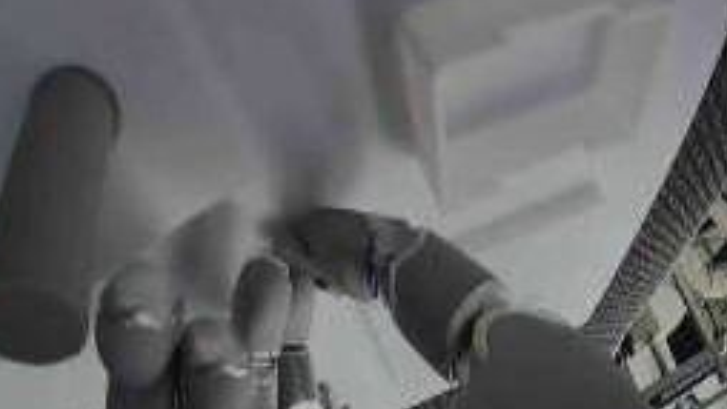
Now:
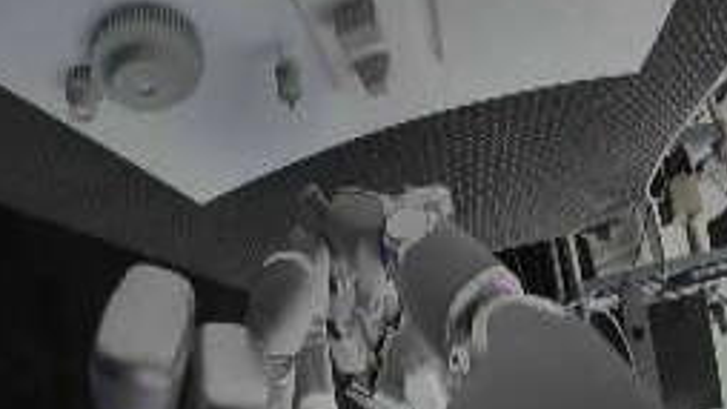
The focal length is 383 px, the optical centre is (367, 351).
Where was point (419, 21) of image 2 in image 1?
[373, 376]
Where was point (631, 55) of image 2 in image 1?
[580, 315]
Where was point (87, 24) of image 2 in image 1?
out of view
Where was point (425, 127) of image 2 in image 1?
out of view
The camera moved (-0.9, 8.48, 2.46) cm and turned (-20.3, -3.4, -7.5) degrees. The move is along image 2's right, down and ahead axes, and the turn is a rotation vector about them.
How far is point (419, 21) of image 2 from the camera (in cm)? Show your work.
Same point in image 1: (373, 376)
Lens distortion: too large to triangulate
Estimated depth ≈ 18.4 cm
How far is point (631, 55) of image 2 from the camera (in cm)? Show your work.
Same point in image 1: (580, 315)
Lens distortion: too large to triangulate
Estimated depth ≈ 20.8 cm
